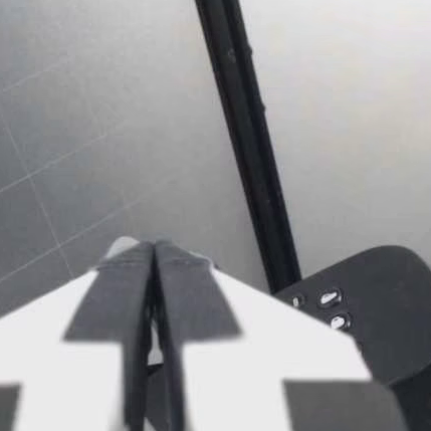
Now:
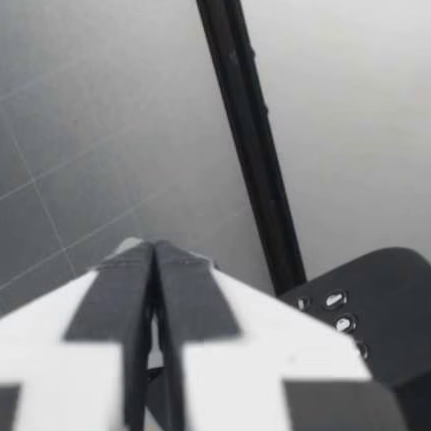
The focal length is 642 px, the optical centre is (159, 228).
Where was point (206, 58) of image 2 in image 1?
[203, 56]
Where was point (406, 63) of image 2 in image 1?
[403, 62]
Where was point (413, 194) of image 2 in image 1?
[409, 193]
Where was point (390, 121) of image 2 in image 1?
[386, 120]
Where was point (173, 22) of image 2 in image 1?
[170, 19]
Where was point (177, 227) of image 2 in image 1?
[173, 224]
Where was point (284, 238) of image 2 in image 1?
[280, 237]
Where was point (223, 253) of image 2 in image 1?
[218, 252]
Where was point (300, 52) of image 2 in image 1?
[298, 50]
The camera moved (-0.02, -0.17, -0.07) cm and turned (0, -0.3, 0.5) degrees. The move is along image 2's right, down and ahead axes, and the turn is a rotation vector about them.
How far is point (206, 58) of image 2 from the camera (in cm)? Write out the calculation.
Same point in image 1: (203, 56)
Lens distortion: small
Without the rotation = (203, 56) rotated by (0, 0.3, -0.5) degrees = (205, 56)
Disparity in y = 56 - 58 = -2 px, too small to triangulate
Estimated depth ≈ 39.9 cm
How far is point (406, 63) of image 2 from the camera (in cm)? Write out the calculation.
Same point in image 1: (403, 62)
Lens distortion: small
Without the rotation = (403, 62) rotated by (0, 0.3, -0.5) degrees = (405, 60)
Disparity in y = 60 - 63 = -3 px, too small to triangulate
Estimated depth ≈ 34.9 cm
